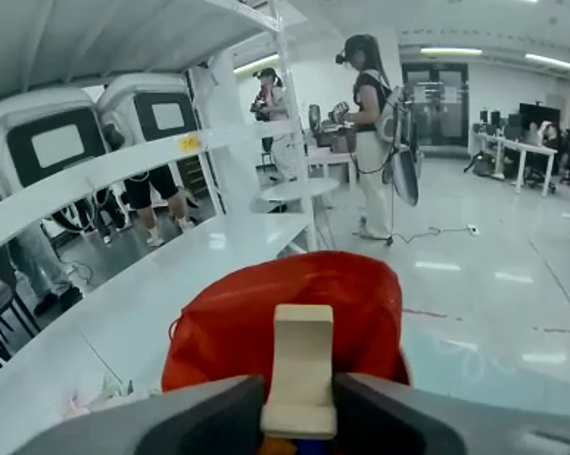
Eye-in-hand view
<question>What's the distance to pixel (401, 181) from the camera position? Round it. Answer in a sentence.</question>
<answer>Pixel (401, 181) appears at a camera distance of 1.5 meters.</answer>
<question>Is pixel (257, 211) less than 2 meters away from where the picture was taken? (Y/N)</question>
<answer>Y</answer>
<question>How far does pixel (411, 187) lie from the point of view of this shot? Round it. Answer in a sentence.</question>
<answer>The distance from the camera to pixel (411, 187) is 1.5 meters.</answer>
<question>From the camera's point of view, which is nearer: pixel (171, 147) or pixel (457, 390)? Answer in a sentence.</question>
<answer>Between pixel (171, 147) and pixel (457, 390), the lens is nearest to pixel (457, 390).</answer>
